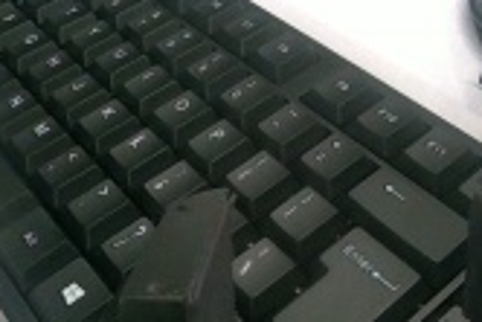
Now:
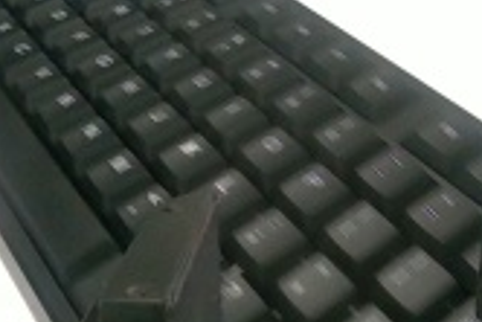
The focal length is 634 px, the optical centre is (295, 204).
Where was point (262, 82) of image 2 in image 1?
[176, 52]
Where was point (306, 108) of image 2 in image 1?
[215, 73]
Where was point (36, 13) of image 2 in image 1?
out of view
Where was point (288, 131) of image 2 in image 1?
[199, 95]
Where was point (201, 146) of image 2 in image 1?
[117, 110]
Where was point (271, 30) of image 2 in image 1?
[188, 6]
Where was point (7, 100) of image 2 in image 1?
out of view
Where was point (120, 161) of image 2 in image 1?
[42, 126]
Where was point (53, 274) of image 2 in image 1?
out of view
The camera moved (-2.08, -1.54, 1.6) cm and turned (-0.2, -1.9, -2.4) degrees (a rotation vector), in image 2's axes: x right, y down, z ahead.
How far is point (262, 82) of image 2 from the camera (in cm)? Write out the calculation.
In image 1: (176, 52)
Lens distortion: small
Corrected for the turn = (176, 52) rotated by (0.2, 1.9, 2.4) degrees = (204, 46)
Parallax in x = 204 - 262 = -58 px
Pixels from centre = 204 - 295 = -91 px
Depth = (focal length * move right - pixels from centre * move ahead) / parallax = (634 * (-2.08) - (-91) * 1.6) / (-58) = (-1318.72 - (-145.6)) / (-58) = -1173.12 / (-58) = 20.2 cm
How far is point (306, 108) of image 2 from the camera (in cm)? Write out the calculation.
In image 1: (215, 73)
Lens distortion: small
Corrected for the turn = (215, 73) rotated by (0.2, 1.9, 2.4) degrees = (242, 68)
Parallax in x = 242 - 306 = -64 px
Pixels from centre = 242 - 295 = -53 px
Depth = (focal length * move right - pixels from centre * move ahead) / parallax = (634 * (-2.08) - (-53) * 1.6) / (-64) = (-1318.72 - (-84.8)) / (-64) = -1233.92 / (-64) = 19.3 cm
